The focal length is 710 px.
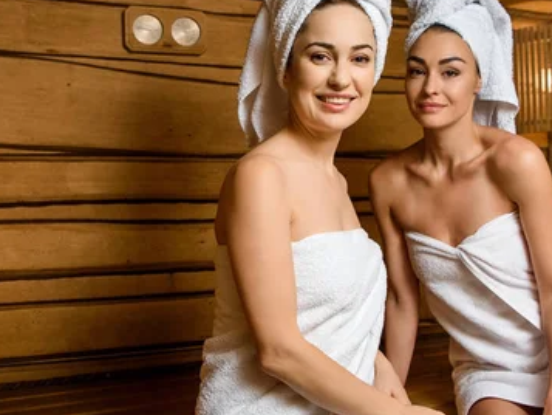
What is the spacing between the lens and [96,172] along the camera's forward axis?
2594 mm

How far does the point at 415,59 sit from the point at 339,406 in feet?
3.28

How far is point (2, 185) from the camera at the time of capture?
2483 millimetres

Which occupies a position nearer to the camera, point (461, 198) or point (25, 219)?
point (461, 198)

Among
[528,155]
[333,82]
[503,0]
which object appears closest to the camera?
[333,82]

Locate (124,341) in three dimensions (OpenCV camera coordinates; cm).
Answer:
(-57, 50, 266)

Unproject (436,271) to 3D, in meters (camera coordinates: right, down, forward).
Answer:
(0.46, 0.18, 2.03)

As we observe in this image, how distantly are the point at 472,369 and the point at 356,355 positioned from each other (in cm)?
63

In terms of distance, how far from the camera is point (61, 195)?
8.38 ft

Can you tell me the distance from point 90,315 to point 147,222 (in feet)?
1.31

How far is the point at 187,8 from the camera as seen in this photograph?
2689 mm

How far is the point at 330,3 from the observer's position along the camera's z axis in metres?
1.51

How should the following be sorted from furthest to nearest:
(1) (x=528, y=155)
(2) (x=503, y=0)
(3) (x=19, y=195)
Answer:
(2) (x=503, y=0), (3) (x=19, y=195), (1) (x=528, y=155)

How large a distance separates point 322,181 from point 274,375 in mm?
449

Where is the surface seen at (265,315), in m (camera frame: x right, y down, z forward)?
(-0.02, 0.21, 1.38)

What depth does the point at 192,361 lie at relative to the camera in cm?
277

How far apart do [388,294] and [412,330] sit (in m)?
0.13

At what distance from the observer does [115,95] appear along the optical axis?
260 cm

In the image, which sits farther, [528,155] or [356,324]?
[528,155]

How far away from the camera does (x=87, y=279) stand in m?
2.60

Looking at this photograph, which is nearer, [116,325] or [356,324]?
[356,324]

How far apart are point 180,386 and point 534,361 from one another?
1255 millimetres

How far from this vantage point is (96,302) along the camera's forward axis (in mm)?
2620
